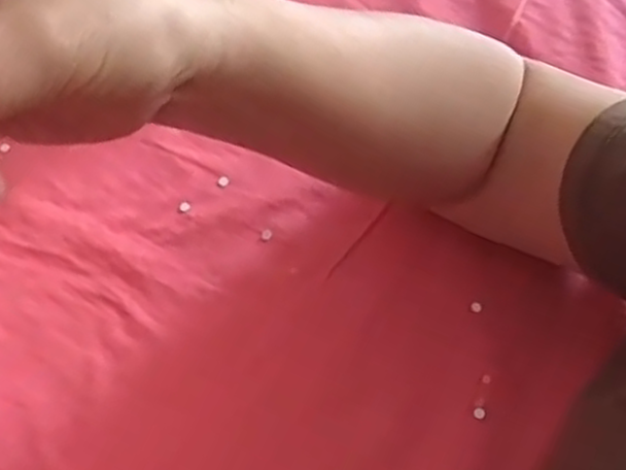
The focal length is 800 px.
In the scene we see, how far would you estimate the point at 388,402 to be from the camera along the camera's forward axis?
38.9 cm

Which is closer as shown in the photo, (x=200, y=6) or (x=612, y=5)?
(x=200, y=6)

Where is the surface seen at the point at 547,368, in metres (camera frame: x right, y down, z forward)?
(0.112, 0.064, 0.382)

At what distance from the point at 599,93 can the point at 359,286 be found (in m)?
0.152

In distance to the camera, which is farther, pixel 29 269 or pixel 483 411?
pixel 29 269

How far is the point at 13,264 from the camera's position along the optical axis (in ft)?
1.379

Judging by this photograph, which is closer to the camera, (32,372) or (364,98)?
(364,98)

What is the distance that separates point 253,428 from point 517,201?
0.539 feet

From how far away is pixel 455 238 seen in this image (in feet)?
1.355

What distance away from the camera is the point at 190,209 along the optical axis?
0.431 metres

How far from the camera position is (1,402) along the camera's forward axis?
0.389 meters

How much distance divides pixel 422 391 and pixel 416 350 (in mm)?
20

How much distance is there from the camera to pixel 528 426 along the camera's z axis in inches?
14.61

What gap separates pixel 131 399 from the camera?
388 mm

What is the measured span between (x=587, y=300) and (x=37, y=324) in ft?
0.882

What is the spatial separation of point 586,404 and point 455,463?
8.2 cm

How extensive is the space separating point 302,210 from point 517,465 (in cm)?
16.5

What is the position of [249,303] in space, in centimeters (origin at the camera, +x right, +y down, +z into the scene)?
(-3.2, 3.4, 41.0)

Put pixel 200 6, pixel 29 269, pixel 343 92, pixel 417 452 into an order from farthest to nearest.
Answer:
1. pixel 29 269
2. pixel 417 452
3. pixel 343 92
4. pixel 200 6

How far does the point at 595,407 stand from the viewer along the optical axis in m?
0.307

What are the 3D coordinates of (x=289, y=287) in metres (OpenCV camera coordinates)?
(-0.012, 0.026, 0.413)

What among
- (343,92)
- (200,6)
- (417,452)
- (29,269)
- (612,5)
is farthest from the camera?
(612,5)

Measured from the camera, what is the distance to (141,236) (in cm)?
42.6
